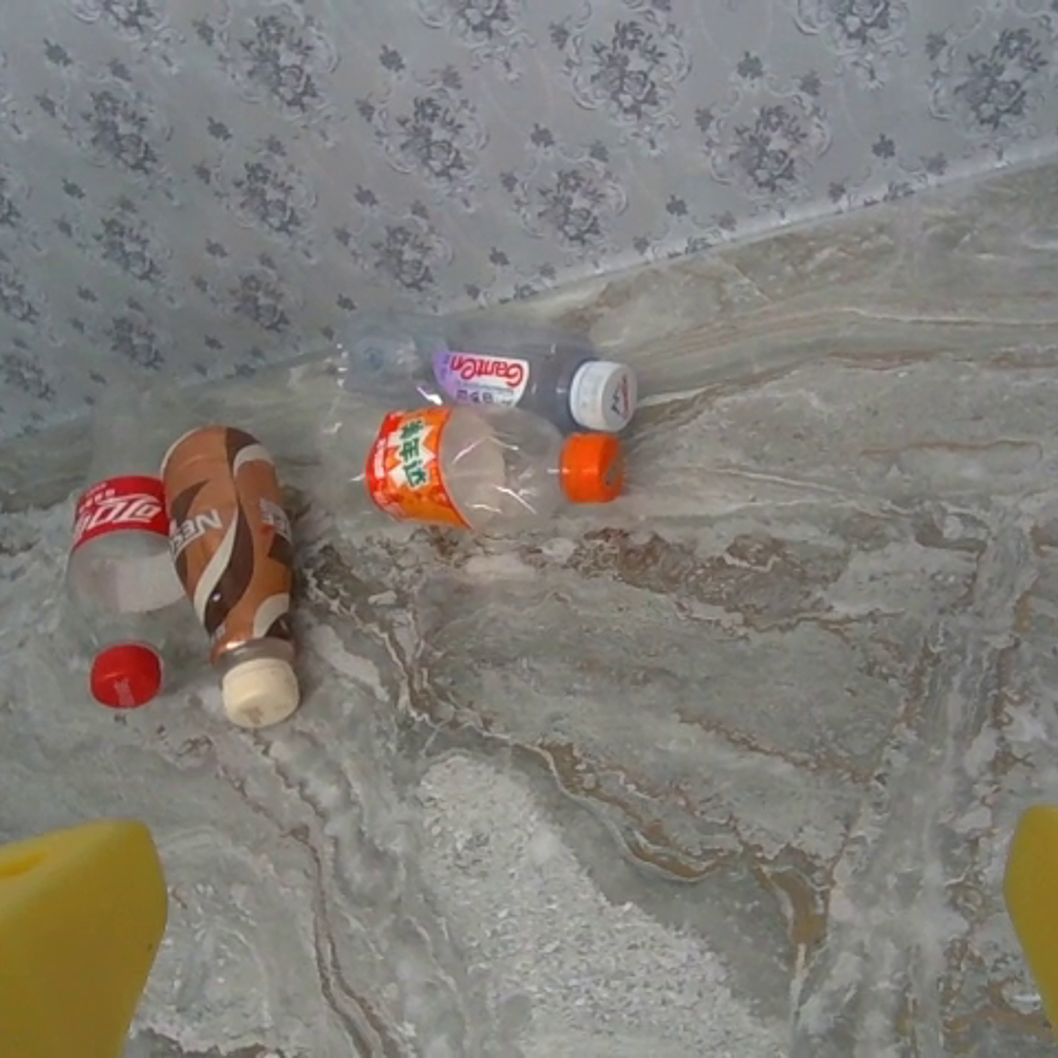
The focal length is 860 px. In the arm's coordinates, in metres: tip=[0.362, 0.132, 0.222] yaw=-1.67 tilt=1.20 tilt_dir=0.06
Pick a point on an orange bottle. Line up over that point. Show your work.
Orange bottle: pixel (477, 468)
Going straight down, the gripper lands: below the image
Gap right in the image ≈ -0.106 m
Gap up in the image ≈ 0.236 m
Image right, in the arm's axes = (cos(yaw), sin(yaw)) = (cos(-1.67), sin(-1.67)) = (-0.099, -0.995)
Image up, in the arm's axes = (-sin(yaw), cos(yaw)) = (0.995, -0.099)
Move = gap right × image right + gap up × image up = -0.106 × (-0.099, -0.995) + 0.236 × (0.995, -0.099) = (0.245, 0.082) m
New position = tip + move = (0.362, 0.132) + (0.245, 0.082) = (0.607, 0.214) m
Distance to move = √(0.245² + 0.082²) = 0.258 m
Lined up already (within 0.02 m)? 0.258 ≥ 0.02, so no
